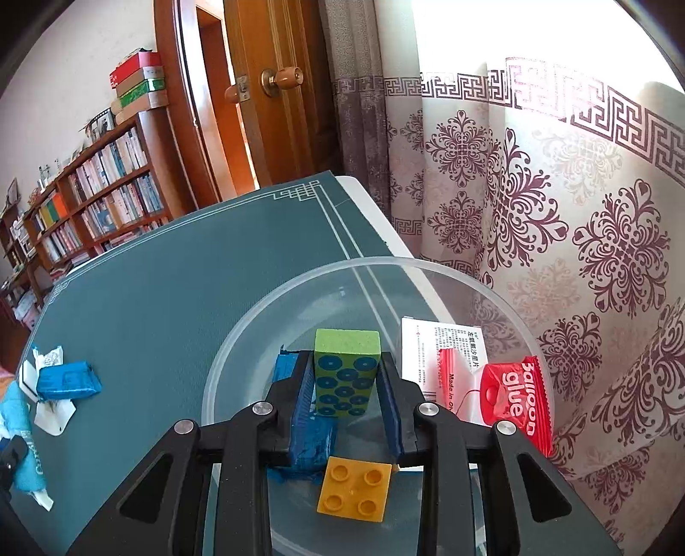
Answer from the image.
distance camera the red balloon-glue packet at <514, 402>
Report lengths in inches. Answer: 4.1 inches
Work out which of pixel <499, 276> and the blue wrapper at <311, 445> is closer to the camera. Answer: The blue wrapper at <311, 445>
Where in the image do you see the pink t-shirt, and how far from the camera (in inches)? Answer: Not in frame
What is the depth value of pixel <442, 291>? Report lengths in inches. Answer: 8.2 inches
